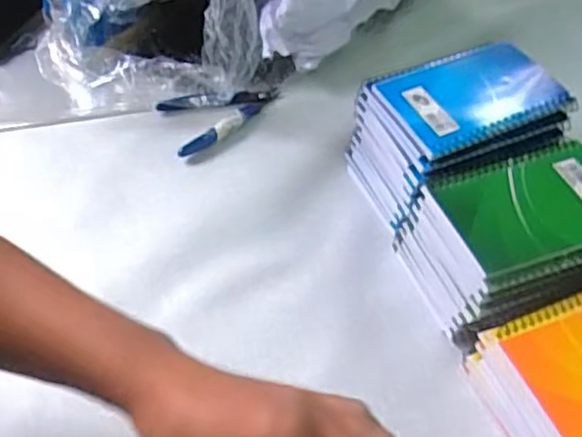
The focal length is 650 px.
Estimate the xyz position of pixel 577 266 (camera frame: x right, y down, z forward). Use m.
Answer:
(0.193, 0.032, 0.476)

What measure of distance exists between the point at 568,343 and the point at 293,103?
0.327 meters

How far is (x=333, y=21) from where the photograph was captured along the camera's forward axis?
63.0 cm

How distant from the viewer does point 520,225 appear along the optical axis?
494mm

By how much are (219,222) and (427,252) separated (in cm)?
16.8

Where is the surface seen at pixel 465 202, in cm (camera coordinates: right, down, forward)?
(12.4, -1.2, 49.2)

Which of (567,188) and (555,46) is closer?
(567,188)

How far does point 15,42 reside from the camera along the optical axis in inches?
24.81

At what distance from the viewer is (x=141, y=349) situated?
31.2 cm

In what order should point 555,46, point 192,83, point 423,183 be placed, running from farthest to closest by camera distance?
point 555,46 → point 192,83 → point 423,183

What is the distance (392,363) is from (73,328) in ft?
0.856

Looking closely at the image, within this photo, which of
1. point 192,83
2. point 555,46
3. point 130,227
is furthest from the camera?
point 555,46

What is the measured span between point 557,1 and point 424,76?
288 mm

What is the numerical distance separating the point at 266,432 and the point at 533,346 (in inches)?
9.22

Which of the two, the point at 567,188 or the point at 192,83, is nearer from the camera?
the point at 567,188

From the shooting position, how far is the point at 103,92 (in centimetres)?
59.8

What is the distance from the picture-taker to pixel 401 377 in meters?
0.486

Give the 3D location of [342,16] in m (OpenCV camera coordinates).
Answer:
(0.047, -0.194, 0.627)

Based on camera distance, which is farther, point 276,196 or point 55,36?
point 55,36

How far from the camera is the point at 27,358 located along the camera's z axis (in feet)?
1.042

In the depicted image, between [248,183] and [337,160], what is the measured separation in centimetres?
8.4

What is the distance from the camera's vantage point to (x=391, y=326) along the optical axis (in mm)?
510

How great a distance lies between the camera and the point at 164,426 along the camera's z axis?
0.919 ft
